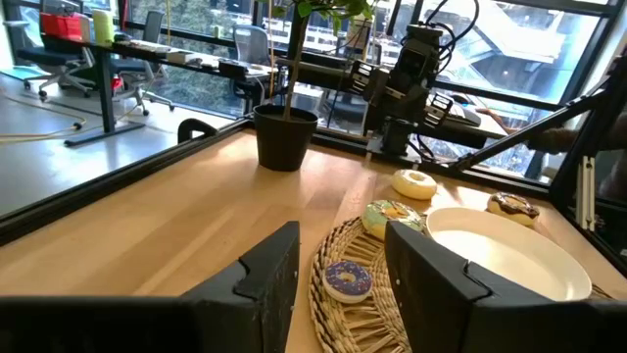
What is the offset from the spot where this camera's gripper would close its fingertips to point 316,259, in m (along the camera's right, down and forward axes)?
(-0.009, 0.072, 0.254)

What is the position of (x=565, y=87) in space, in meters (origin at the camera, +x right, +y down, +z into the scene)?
(2.464, -0.909, 3.099)

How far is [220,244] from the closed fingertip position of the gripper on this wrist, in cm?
28.6

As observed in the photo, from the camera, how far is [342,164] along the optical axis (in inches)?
26.43

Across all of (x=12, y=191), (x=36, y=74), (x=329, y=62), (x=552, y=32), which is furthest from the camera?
(x=36, y=74)

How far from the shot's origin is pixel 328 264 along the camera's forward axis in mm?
357

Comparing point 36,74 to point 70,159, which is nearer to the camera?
point 70,159

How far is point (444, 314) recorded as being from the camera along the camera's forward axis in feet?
0.224

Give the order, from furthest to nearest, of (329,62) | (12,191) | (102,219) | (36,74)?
(36,74)
(12,191)
(329,62)
(102,219)

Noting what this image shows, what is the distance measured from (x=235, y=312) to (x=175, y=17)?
393.4cm

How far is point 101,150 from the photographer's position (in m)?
2.539

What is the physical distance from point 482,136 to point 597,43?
3.112 metres

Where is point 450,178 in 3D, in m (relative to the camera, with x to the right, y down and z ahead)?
(0.299, -0.002, 0.707)

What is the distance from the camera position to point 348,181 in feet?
1.949

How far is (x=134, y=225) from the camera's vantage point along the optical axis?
366mm

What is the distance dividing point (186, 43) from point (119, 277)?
142.73 inches

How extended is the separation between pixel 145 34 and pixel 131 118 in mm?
848

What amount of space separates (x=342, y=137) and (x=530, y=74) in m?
3.228

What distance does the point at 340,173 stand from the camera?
2.047ft

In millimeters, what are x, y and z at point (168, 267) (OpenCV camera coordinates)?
(-147, 87, 315)

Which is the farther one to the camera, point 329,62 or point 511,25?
point 511,25

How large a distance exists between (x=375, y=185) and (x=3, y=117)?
3661mm

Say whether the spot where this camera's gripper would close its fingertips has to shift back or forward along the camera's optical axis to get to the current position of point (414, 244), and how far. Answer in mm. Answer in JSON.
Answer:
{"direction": "back", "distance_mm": 25}

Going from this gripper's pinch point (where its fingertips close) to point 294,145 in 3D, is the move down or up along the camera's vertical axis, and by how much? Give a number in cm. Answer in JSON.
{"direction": "up", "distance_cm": 7.9}

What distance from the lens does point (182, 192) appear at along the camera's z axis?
0.450 m

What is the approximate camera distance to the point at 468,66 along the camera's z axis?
3191 millimetres
